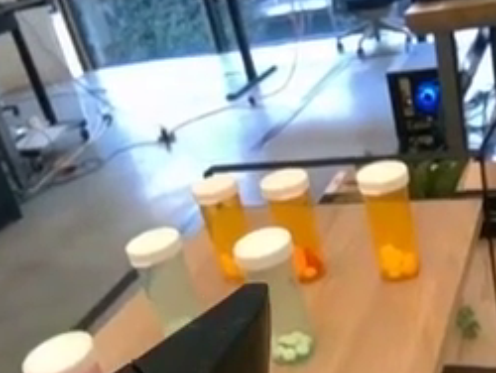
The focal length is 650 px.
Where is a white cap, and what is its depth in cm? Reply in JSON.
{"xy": [264, 248], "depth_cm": 28.1}
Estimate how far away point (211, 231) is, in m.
0.367
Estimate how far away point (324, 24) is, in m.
4.662
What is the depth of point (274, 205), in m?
0.342
